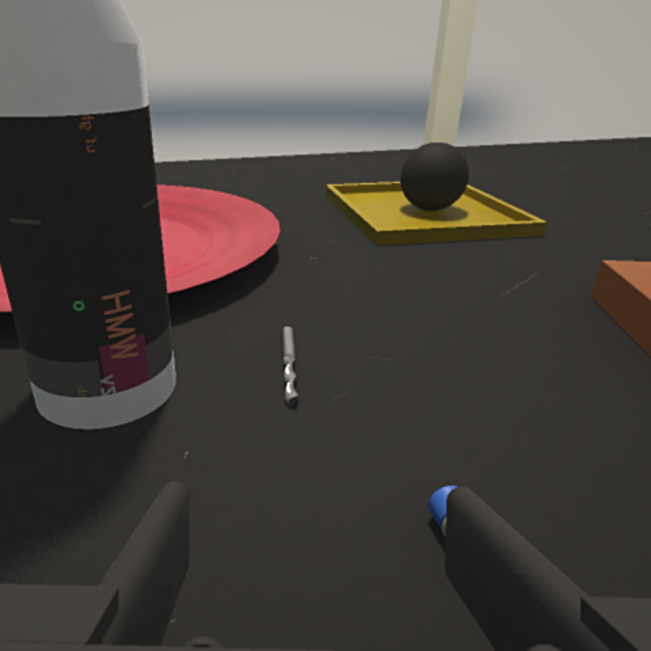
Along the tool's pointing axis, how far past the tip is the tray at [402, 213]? 33.6 centimetres
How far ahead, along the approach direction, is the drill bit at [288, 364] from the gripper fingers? 11.3 centimetres
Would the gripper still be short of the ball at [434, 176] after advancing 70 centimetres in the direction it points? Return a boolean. false
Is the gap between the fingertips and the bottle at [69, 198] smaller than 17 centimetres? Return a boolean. true
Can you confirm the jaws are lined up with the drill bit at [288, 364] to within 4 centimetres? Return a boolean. true
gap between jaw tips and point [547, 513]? 8.9 centimetres
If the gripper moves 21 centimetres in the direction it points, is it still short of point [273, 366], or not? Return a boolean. false
